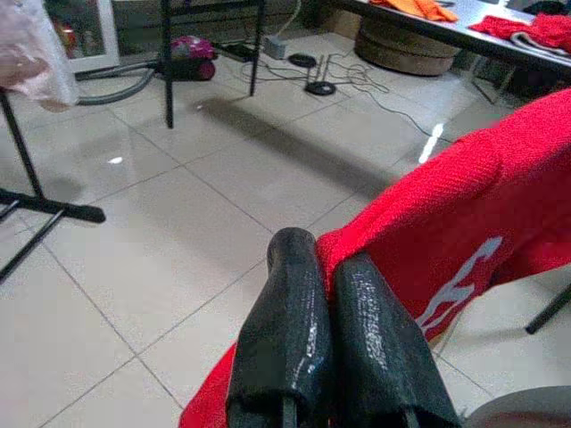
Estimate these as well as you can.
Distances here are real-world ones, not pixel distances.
**How distant is the spot at column 530, row 50 from the spot at column 211, row 160? Round it.**
1.00 meters

**How distant is the spot at column 511, row 61 from the spot at column 75, row 275? Round it.**
1.13 meters

**How distant is the spot at column 484, row 270 from the spot at column 137, row 185? Round it.**
1.16 meters

**What depth would a depth sensor at the camera report for the spot at column 511, row 61? Round it.**
0.75 meters

**Farther one, the spot at column 137, row 185 or the spot at column 484, row 270?**
the spot at column 137, row 185

**Between the spot at column 134, row 226 and the spot at column 211, row 160, how much farther out is the latter? Round it.**
0.29 meters

**If I'm looking through this camera, how far away is the spot at column 75, row 275? Round it.**
0.92 meters

